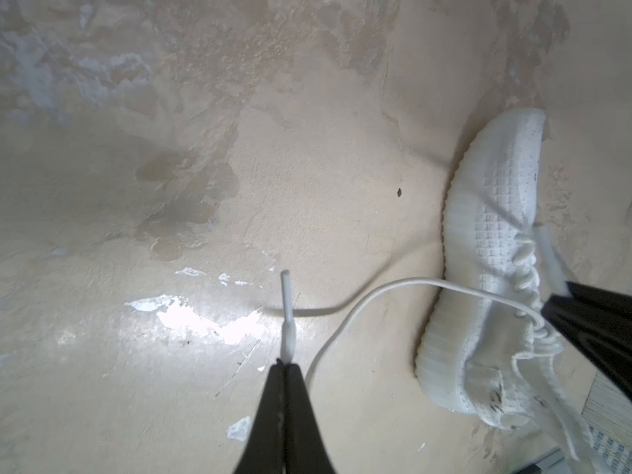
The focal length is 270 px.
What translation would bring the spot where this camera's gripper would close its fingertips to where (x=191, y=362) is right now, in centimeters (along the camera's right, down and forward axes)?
(-6.1, 2.0, 5.4)

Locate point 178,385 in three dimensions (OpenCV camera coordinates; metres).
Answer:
(-0.080, 0.081, 0.148)

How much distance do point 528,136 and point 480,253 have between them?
9.0 centimetres

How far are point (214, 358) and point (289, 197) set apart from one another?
10.2 centimetres

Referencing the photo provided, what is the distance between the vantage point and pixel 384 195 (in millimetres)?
198

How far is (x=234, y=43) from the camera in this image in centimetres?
12.5

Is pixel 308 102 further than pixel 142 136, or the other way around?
pixel 308 102

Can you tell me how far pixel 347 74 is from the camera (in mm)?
162

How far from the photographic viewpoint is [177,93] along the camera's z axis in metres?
0.117

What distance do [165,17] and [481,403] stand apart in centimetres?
29.9

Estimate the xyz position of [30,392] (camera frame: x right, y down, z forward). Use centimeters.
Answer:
(-13.4, 6.8, 11.1)

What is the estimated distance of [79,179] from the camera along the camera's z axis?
10.4cm

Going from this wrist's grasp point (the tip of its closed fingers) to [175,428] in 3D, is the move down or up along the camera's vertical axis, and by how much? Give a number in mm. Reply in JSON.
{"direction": "down", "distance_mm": 59}

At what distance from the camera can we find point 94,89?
0.329 feet

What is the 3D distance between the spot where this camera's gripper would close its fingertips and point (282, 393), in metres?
0.018

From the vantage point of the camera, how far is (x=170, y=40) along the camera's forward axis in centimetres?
11.1

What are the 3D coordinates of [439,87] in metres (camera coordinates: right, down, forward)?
(0.089, -0.103, 0.204)

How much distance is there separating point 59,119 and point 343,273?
0.173m

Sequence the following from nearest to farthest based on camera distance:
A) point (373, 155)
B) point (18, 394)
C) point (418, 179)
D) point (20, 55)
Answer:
1. point (20, 55)
2. point (18, 394)
3. point (373, 155)
4. point (418, 179)

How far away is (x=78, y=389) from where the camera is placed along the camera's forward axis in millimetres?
121

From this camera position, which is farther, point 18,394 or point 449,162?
point 449,162

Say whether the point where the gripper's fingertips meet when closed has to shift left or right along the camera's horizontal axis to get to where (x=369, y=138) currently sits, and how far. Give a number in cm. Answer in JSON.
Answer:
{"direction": "right", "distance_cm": 4.6}

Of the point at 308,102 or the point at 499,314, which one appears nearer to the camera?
the point at 308,102

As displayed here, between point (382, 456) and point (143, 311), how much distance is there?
262 millimetres

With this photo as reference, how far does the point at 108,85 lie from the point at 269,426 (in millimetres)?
136

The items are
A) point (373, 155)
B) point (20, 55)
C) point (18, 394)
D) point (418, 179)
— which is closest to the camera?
point (20, 55)

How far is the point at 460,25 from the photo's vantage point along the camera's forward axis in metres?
0.201
